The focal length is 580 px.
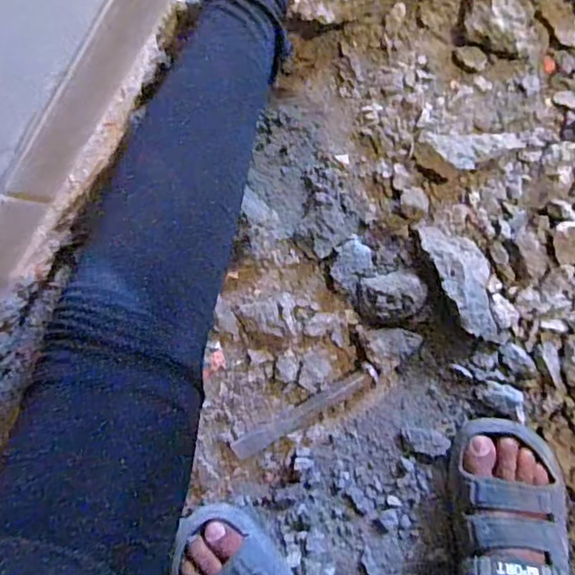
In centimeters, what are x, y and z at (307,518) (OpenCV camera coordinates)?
(2.2, 24.7, 63.2)

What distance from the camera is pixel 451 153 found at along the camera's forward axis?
1.877 ft

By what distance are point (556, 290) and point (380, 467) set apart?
0.263 metres

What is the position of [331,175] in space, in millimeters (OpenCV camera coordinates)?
(46, -115, 598)

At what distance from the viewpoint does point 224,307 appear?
602mm

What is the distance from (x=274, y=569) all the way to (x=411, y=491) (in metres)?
0.164

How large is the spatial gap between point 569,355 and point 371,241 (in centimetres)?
22.9

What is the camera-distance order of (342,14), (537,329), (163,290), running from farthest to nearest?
(537,329) → (342,14) → (163,290)

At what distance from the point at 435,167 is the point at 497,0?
0.554 ft

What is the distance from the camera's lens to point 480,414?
0.629m

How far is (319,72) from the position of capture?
0.585 metres

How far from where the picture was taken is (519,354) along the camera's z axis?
600 millimetres

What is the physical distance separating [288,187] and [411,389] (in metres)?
0.252

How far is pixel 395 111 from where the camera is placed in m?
0.589

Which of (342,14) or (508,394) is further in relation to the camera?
(508,394)

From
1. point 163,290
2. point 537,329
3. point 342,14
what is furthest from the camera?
point 537,329

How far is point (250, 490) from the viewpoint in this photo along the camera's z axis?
0.634 meters

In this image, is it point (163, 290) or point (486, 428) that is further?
point (486, 428)

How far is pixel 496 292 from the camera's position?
59.6 cm

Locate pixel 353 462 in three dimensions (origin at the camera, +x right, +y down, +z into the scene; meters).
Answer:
(0.071, 0.189, 0.632)

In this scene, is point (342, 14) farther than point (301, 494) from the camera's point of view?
No

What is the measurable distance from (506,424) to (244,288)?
0.309 meters

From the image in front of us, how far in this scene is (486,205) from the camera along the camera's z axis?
60.1 centimetres
